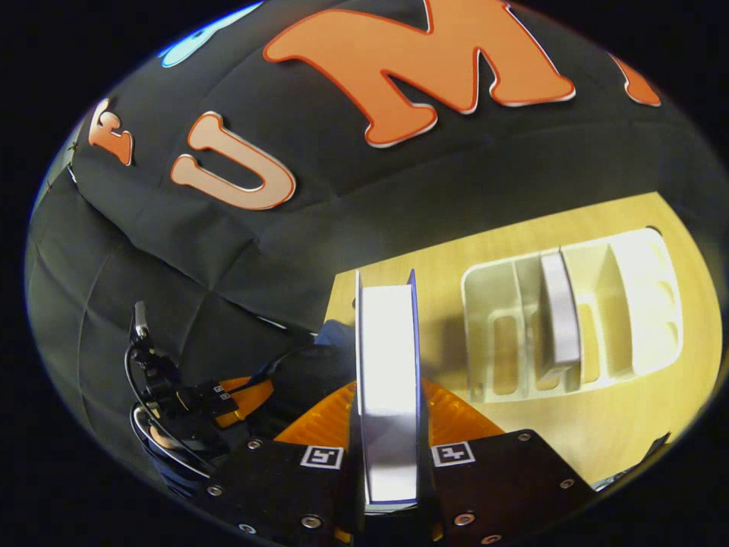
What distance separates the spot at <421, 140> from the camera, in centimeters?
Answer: Approx. 34.5 cm
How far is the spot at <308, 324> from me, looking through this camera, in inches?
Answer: Approx. 44.1 in
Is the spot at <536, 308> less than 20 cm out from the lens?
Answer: Nope
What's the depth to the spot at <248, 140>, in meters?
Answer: Approx. 0.343 m
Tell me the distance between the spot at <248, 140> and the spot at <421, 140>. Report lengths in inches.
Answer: Approx. 12.0 in
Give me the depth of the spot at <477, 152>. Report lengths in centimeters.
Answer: Approx. 34.9 cm
